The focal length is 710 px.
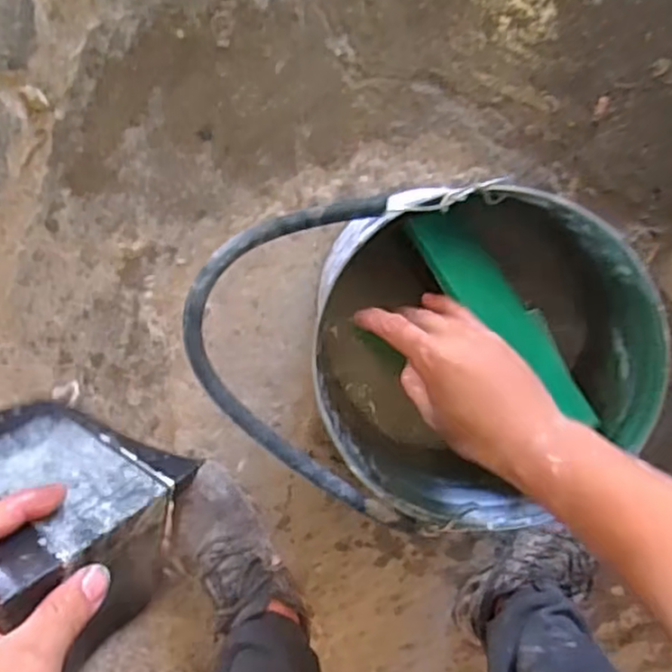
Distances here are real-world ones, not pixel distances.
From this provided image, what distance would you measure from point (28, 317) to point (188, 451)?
0.27 metres

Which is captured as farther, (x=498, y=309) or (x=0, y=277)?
(x=0, y=277)

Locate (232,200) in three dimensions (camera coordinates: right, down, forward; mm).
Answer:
(-128, -167, 858)

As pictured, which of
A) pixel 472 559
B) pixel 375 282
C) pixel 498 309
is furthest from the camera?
pixel 472 559

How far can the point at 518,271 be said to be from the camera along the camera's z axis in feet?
2.45

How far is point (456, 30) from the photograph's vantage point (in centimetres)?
81.5

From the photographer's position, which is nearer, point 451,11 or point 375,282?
point 375,282

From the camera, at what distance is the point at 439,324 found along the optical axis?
0.51m

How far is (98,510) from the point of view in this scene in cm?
37.7

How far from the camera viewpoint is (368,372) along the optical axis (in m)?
0.72

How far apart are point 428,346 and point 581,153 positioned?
19.56 inches

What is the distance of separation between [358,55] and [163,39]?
23.2 centimetres

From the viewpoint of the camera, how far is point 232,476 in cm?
92.3

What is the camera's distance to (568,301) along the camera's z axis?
0.72m

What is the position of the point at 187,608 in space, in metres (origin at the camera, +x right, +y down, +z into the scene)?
(-0.204, 0.372, 0.981)

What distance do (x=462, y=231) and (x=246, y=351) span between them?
1.142 feet

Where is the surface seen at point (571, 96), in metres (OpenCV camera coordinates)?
(0.280, -0.286, 0.836)

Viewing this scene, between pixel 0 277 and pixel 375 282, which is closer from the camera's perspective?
pixel 375 282

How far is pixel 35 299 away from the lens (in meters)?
0.88

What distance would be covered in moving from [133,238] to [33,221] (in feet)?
0.41

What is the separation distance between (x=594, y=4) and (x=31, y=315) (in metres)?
0.78

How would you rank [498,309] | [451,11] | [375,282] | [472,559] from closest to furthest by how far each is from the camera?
1. [498,309]
2. [375,282]
3. [451,11]
4. [472,559]

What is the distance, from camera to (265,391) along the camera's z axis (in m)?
0.91
